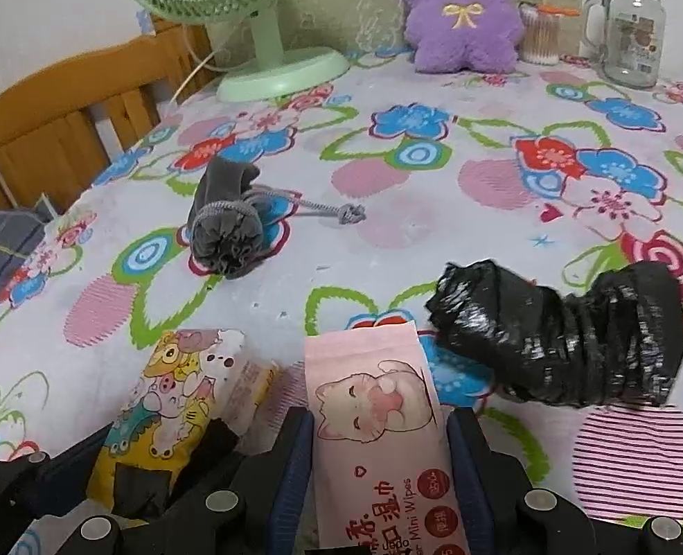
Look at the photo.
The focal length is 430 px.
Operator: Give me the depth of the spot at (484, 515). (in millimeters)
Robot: 71 mm
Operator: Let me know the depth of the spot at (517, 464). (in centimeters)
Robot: 8.5 cm
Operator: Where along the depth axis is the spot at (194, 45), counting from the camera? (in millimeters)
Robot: 565 mm
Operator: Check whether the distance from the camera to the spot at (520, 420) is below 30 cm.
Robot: yes
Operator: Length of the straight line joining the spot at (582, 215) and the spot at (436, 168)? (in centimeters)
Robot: 10.4 cm
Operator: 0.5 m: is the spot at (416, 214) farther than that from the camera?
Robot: no
